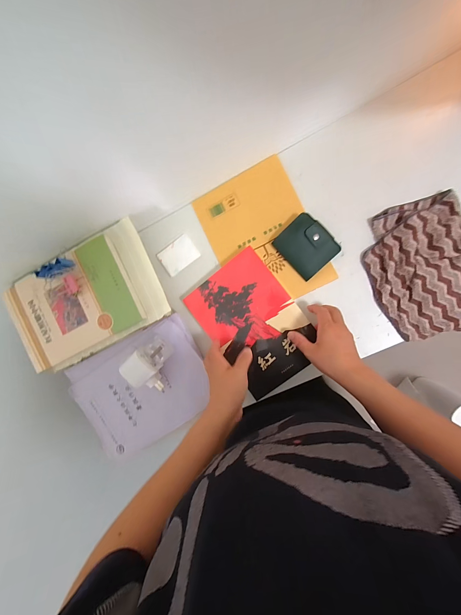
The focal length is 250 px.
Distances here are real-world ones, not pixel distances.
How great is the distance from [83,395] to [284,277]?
0.453 meters

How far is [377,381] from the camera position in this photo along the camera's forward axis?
0.325m

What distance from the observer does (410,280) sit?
42.1 cm

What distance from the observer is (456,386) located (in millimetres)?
737

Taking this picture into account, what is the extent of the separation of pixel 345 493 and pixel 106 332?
1.311 ft

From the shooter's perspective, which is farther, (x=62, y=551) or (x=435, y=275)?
(x=435, y=275)

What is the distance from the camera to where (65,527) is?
0.347 m

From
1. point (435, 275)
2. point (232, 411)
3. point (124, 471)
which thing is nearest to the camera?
point (232, 411)

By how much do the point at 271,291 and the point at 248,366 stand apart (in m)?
0.148

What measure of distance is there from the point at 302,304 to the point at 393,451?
29.2cm

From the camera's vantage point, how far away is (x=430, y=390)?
1.951 ft

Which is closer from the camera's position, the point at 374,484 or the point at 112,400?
the point at 374,484

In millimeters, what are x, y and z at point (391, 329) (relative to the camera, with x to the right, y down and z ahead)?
(278, 38, 435)

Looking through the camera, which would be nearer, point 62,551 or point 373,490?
point 373,490

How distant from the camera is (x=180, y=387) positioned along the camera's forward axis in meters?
0.471

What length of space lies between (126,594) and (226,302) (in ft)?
1.169

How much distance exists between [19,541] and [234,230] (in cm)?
52.2

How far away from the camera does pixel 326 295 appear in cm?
45.2

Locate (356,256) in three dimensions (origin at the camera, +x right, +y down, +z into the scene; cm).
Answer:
(22.2, -8.9, 44.3)

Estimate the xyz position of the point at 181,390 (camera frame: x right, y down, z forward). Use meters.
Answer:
(-0.092, 0.156, 0.470)

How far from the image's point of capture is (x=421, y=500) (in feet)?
0.522

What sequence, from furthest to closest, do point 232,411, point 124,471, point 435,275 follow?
point 124,471 > point 435,275 > point 232,411

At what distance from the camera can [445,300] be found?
0.407 metres
